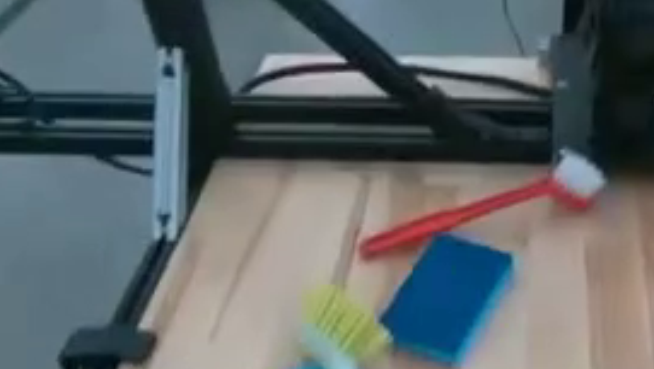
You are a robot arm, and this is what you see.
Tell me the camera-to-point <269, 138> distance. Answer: Approximately 734 mm.
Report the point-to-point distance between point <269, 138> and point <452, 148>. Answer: Approximately 164 mm.
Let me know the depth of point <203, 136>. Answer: Approximately 734 mm.
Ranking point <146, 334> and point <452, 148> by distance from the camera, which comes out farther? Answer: Point <452, 148>.
